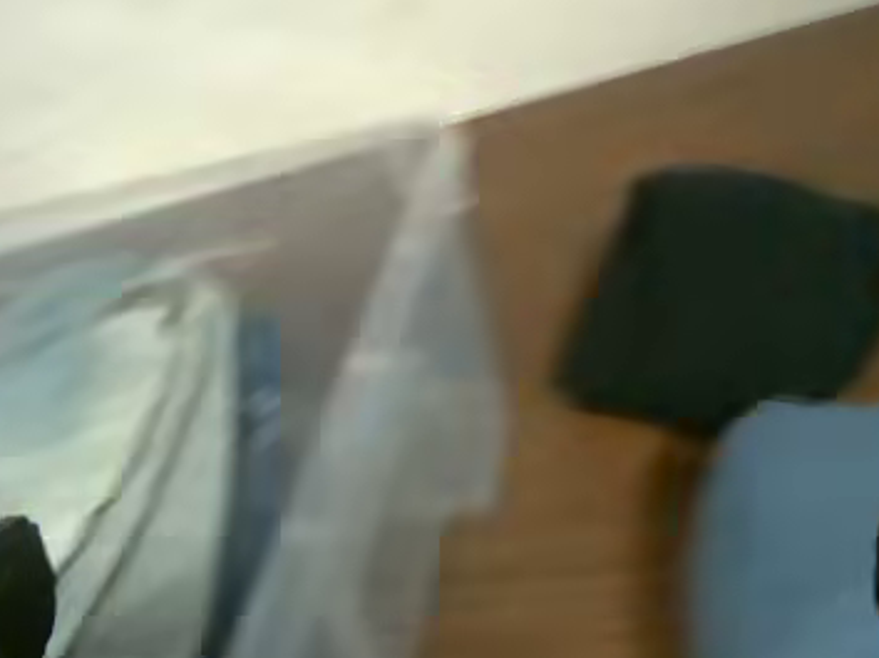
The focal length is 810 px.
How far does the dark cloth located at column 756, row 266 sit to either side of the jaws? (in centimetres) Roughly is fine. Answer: Right by 12 cm.
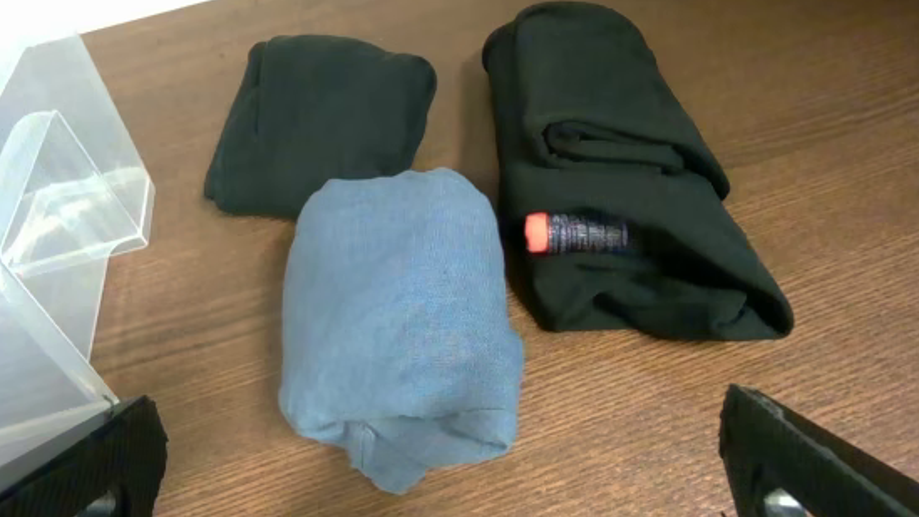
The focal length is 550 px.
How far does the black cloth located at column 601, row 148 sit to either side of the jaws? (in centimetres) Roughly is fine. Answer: Right by 9 cm.
